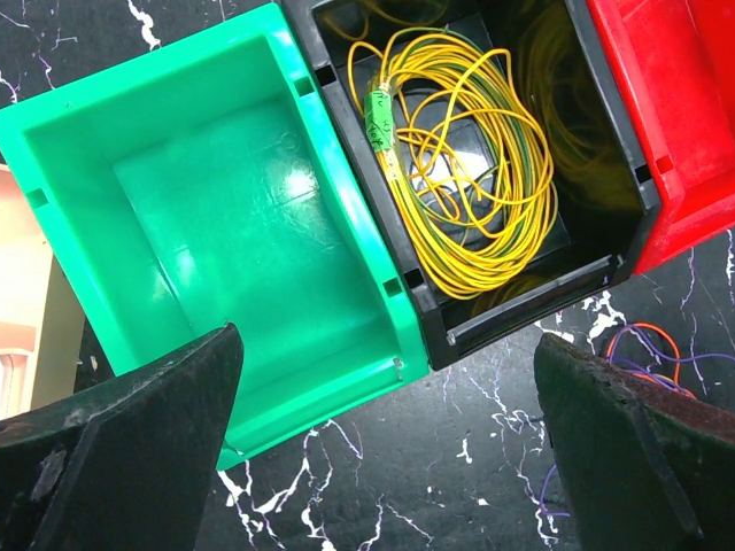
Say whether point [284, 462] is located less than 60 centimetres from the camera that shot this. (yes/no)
Yes.

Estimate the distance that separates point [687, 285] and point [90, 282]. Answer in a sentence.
Point [687, 285] and point [90, 282] sit about 324 millimetres from each other.

